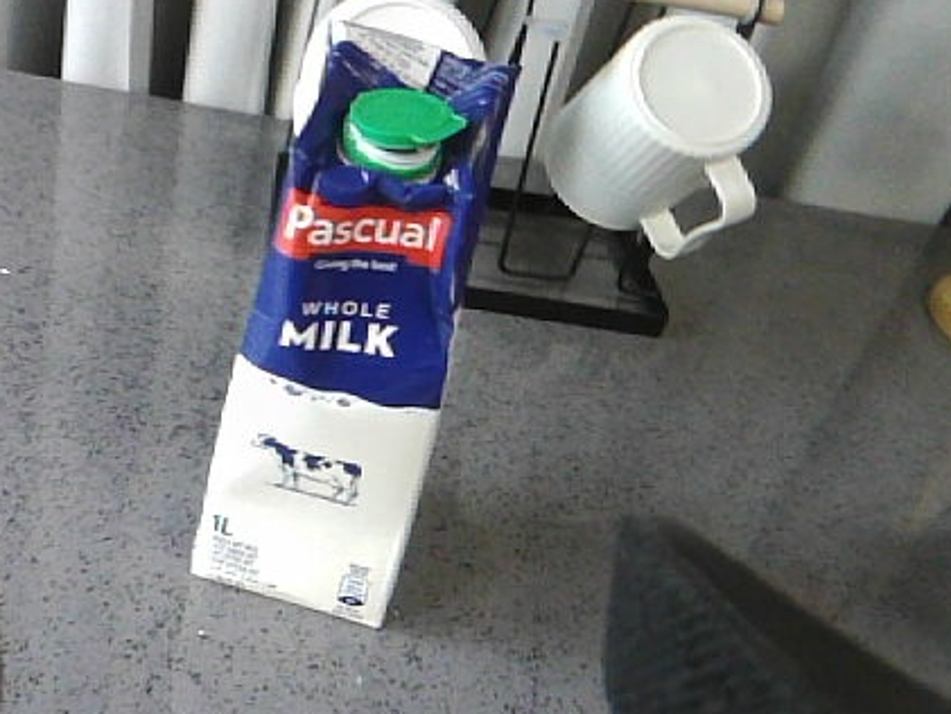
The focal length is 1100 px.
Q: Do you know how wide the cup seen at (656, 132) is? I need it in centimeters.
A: 11.6 cm
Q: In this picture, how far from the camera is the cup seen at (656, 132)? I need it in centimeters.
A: 52.6 cm
